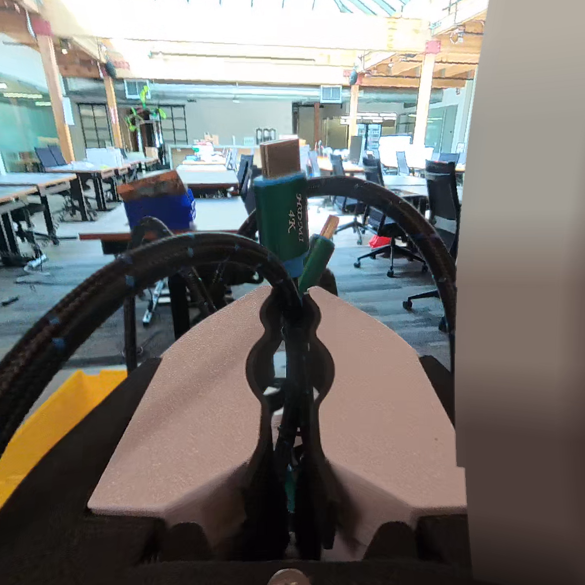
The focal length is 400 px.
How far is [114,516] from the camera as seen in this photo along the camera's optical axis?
6.0cm

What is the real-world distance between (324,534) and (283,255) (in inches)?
3.10

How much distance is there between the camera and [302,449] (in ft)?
0.409

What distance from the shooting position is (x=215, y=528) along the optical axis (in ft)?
0.216

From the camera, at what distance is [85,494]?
63mm

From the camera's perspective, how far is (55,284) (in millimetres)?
3448

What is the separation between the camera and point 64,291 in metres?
3.327

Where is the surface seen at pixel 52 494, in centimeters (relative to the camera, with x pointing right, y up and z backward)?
(-3.9, -3.3, -6.3)

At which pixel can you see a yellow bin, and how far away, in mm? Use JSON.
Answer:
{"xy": [49, 426], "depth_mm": 498}

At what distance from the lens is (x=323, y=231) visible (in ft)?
0.477

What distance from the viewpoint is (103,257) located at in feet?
13.982

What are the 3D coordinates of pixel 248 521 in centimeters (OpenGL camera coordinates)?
(-0.8, -4.3, -7.2)
